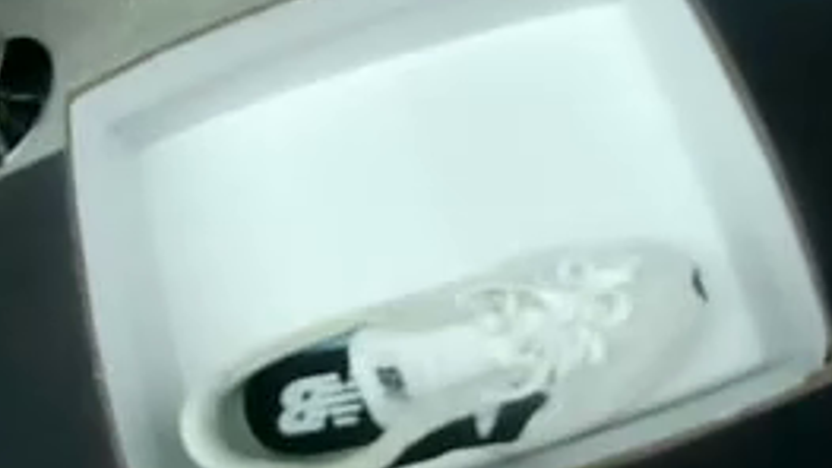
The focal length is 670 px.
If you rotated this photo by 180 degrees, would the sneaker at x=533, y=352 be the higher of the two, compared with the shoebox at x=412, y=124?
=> Yes.
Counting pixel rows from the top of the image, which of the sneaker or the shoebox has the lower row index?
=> The shoebox.
